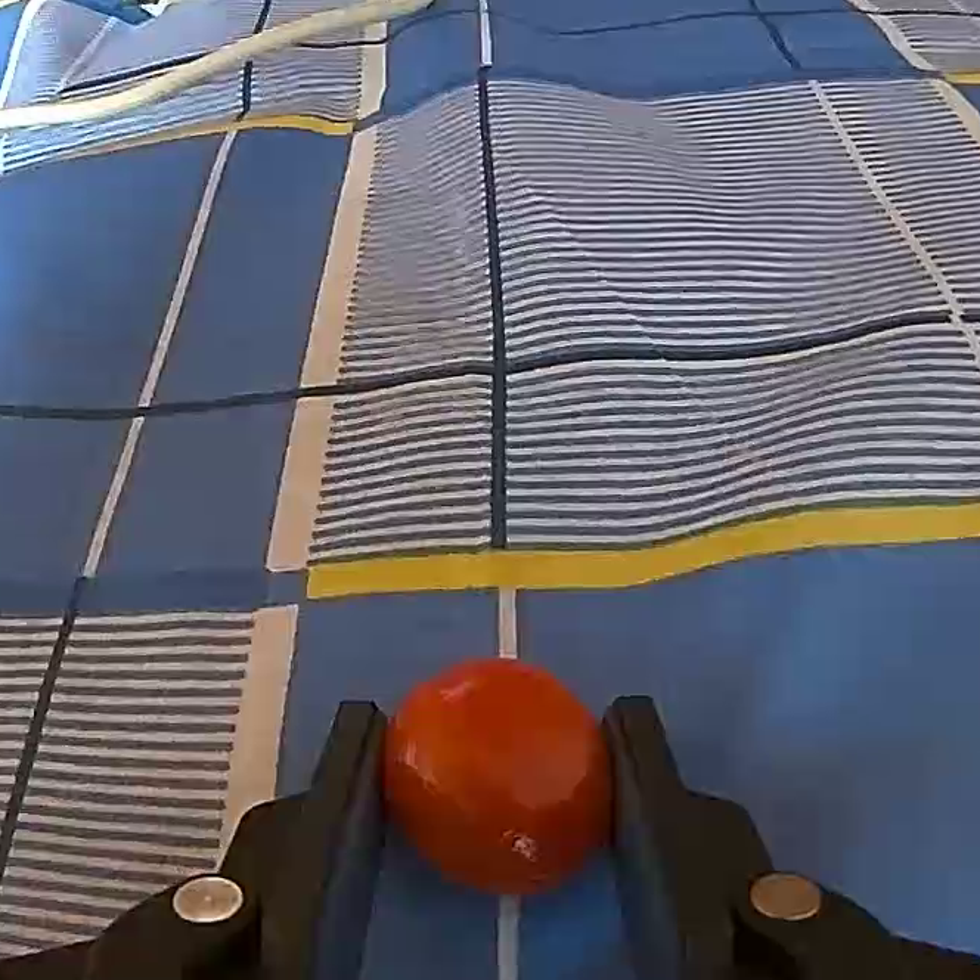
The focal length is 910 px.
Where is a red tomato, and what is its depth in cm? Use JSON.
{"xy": [492, 762], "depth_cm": 10.4}
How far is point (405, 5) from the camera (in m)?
0.271
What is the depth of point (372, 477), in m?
0.164
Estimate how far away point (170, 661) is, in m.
0.143
